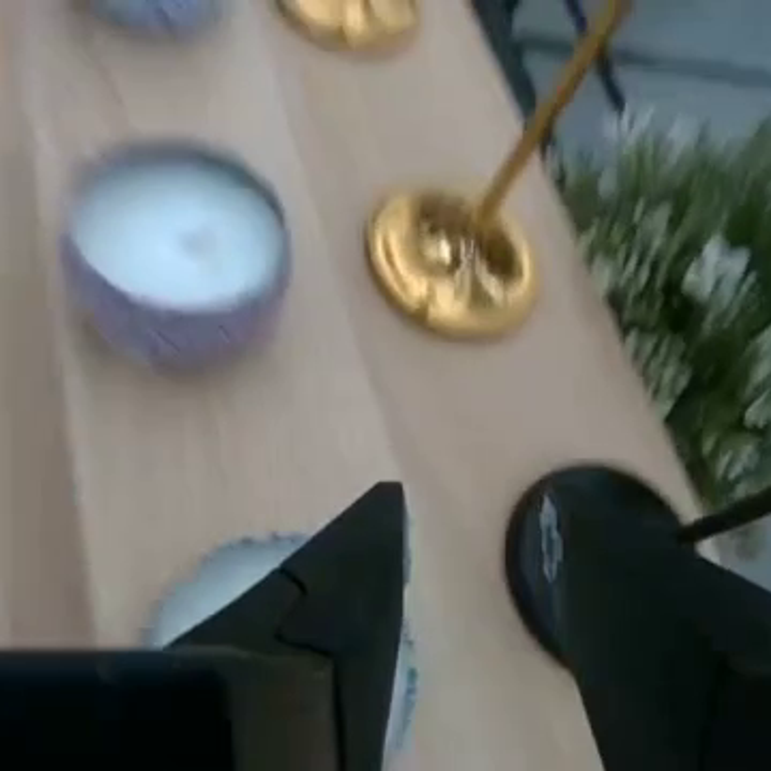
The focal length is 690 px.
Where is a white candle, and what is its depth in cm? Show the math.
Position in the image: (176, 232)
Opposite edges: (88, 188), (272, 280)
Apparent size = √((272 − 88)² + (280 − 188)²) = 206 px
True size ≈ 5.5 cm
Depth = focal length × true size ÷ apparent size = 690 × 5.5 ÷ 206 = 18.4 cm
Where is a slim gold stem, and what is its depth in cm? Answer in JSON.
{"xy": [527, 138], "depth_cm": 21.9}
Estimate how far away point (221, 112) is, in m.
0.250
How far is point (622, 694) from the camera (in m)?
0.077
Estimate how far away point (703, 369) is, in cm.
24.8
